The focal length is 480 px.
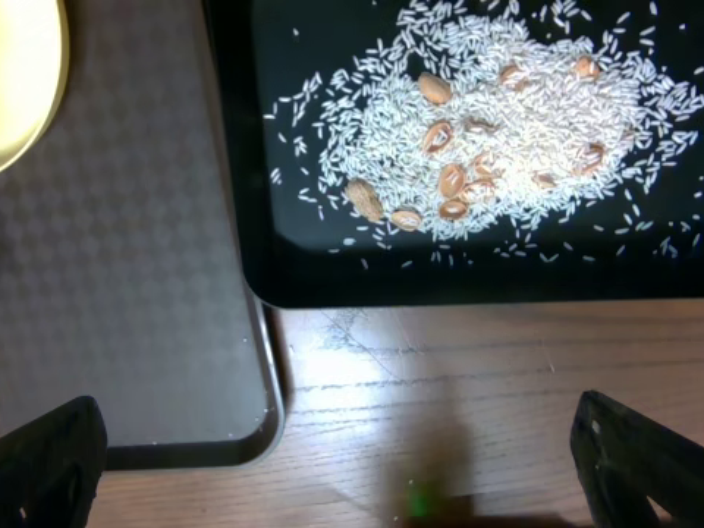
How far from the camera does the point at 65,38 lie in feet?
0.882

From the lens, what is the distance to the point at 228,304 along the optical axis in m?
0.312

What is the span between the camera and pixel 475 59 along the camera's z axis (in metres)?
0.258

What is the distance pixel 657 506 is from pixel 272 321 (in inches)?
10.29

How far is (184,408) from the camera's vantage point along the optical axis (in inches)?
13.31

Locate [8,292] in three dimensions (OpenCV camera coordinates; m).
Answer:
(-0.245, 0.020, 0.324)

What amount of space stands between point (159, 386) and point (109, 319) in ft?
0.195

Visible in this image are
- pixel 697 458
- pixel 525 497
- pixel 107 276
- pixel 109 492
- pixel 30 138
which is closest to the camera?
pixel 697 458

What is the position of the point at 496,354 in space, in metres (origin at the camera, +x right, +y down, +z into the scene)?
(0.092, 0.057, 0.308)

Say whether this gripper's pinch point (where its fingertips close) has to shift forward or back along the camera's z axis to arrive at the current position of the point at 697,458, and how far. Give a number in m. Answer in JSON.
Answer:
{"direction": "back", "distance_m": 0.028}

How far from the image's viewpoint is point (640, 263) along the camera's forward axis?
0.922 feet

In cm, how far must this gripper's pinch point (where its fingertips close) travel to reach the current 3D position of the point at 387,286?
19.8

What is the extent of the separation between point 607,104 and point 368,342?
7.60 inches

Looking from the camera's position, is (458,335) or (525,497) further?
(525,497)

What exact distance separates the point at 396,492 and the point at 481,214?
20.7 centimetres

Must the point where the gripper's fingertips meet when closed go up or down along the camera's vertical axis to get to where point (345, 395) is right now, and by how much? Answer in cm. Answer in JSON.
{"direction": "down", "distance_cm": 5.5}

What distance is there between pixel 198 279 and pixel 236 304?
3.0 centimetres

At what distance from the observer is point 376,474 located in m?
0.341

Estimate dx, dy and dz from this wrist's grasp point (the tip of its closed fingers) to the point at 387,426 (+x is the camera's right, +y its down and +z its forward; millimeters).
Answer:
(29, 77, 234)

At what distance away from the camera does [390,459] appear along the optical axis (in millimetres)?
337

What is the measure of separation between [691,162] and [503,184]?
3.88 inches

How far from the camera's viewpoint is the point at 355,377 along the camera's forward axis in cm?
32.1

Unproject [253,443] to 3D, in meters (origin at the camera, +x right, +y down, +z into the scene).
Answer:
(-0.071, 0.128, 0.336)

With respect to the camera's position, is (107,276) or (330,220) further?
(107,276)

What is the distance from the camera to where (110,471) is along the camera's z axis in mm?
352

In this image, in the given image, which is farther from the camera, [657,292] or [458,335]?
[458,335]

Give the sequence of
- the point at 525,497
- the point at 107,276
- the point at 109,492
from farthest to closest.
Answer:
the point at 109,492
the point at 525,497
the point at 107,276
